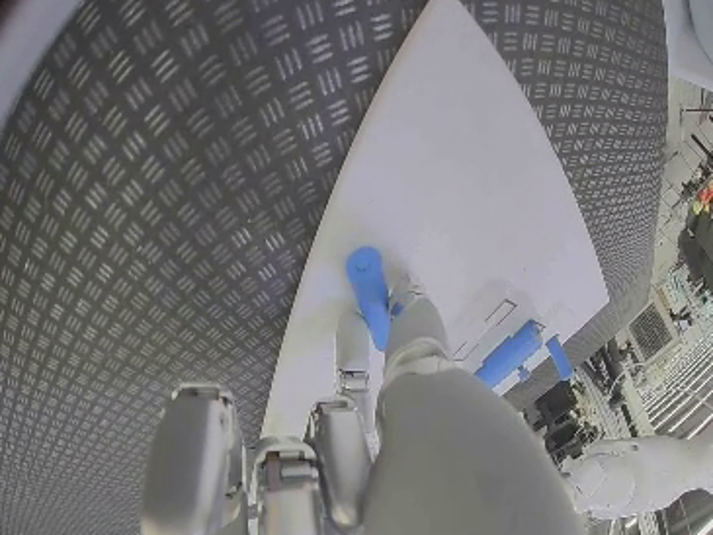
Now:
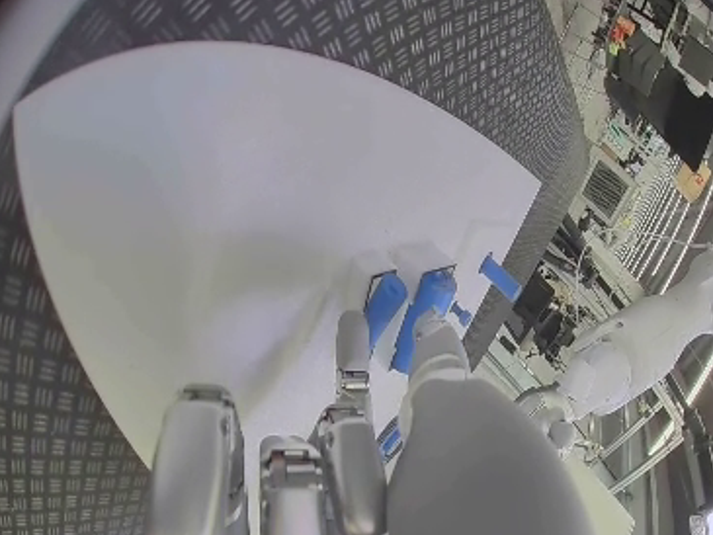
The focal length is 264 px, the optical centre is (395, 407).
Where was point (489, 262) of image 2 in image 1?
[554, 341]
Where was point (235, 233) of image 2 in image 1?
[466, 203]
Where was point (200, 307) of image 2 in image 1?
[419, 229]
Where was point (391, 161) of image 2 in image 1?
[547, 227]
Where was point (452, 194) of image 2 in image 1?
[560, 272]
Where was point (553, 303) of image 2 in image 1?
[573, 412]
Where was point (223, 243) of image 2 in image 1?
[458, 203]
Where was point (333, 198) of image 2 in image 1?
[513, 227]
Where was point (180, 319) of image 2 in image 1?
[406, 225]
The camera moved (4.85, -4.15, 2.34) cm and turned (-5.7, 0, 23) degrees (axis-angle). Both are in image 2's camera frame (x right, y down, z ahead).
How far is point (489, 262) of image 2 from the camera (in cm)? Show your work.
Match in image 1: (554, 341)
Lens distortion: too large to triangulate
Estimated depth ≈ 23.1 cm
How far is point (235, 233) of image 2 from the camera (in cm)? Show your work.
Match in image 1: (466, 203)
Lens distortion: too large to triangulate
Estimated depth ≈ 6.7 cm
